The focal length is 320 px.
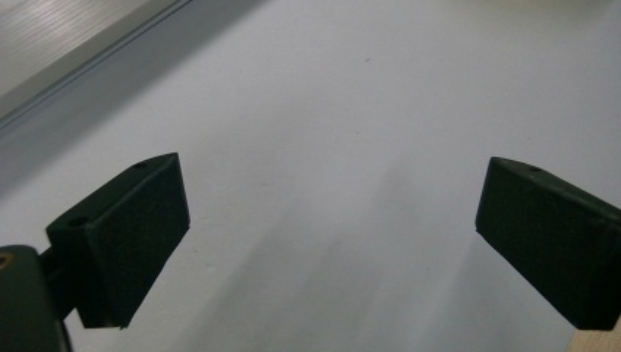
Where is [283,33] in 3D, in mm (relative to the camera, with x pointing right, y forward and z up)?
(-17, 198, 89)

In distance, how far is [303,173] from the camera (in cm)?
15.2

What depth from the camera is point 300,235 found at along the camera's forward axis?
0.138m

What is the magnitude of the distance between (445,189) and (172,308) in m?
0.127

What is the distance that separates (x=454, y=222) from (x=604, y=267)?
0.077 metres

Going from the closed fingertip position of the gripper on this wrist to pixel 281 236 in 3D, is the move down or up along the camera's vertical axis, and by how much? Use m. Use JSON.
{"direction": "down", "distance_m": 0.024}

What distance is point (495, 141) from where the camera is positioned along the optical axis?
0.157m

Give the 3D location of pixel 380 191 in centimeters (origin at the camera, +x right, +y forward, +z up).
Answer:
(3.2, 14.6, -0.7)

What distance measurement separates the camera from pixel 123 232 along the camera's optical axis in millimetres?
68

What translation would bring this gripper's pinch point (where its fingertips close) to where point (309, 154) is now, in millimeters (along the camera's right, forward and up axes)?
(-10, 45, 12)

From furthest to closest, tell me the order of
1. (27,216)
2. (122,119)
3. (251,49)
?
(251,49) → (122,119) → (27,216)

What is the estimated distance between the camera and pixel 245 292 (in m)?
0.127

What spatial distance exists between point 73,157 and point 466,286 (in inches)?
7.60

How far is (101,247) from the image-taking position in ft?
0.203

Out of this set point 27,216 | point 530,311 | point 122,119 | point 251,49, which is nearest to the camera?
point 530,311

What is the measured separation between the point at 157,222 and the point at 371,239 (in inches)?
3.42

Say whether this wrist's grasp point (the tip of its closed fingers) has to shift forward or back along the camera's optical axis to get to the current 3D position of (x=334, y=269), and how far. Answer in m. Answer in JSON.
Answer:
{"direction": "forward", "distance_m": 0.019}

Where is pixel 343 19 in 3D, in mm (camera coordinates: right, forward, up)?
(21, 201, 99)

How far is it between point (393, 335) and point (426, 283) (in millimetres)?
24

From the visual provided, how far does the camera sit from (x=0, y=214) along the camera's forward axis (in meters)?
0.147

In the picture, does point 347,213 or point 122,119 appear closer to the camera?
point 347,213

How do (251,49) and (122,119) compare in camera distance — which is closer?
(122,119)

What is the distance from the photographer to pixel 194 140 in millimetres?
163

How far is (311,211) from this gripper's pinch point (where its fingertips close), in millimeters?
35

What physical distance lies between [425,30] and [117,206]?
0.195 meters

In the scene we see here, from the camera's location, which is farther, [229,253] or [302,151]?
[302,151]

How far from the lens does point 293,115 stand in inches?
6.61
